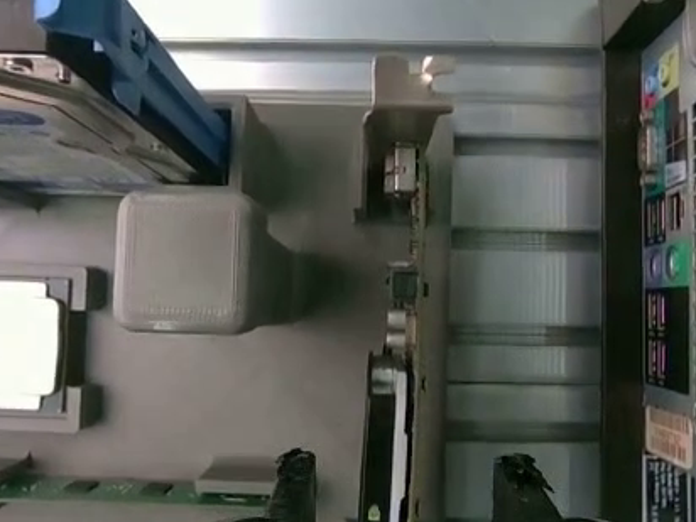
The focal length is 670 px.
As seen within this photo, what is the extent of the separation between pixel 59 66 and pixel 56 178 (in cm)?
11.7

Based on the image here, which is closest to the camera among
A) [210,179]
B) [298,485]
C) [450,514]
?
[298,485]

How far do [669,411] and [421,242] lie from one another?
0.113 meters

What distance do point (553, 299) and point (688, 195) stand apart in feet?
0.238

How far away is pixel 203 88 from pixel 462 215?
4.84 inches

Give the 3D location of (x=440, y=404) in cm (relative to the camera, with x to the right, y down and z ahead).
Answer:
(3.8, 5.9, 27.2)

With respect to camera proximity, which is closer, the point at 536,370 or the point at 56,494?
the point at 56,494

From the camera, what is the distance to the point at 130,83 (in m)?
0.155

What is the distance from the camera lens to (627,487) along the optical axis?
251 millimetres

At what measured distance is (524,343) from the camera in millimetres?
273

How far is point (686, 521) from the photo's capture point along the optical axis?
247 mm

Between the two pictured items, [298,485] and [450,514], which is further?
[450,514]

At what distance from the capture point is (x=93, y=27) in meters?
0.130

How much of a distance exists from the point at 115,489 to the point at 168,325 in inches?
6.09

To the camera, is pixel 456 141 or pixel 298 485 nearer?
pixel 298 485

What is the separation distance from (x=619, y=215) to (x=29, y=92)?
0.208 m

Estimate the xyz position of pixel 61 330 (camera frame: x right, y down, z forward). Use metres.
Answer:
(-0.112, 0.027, 0.263)

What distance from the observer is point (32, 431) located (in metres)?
0.262

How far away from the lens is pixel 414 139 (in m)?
0.186

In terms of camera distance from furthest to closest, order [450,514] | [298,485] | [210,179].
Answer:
[450,514] → [210,179] → [298,485]

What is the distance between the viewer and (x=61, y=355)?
0.860ft

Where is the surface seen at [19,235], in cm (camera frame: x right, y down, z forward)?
(-13.5, -1.0, 27.8)

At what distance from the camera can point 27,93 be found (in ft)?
0.481
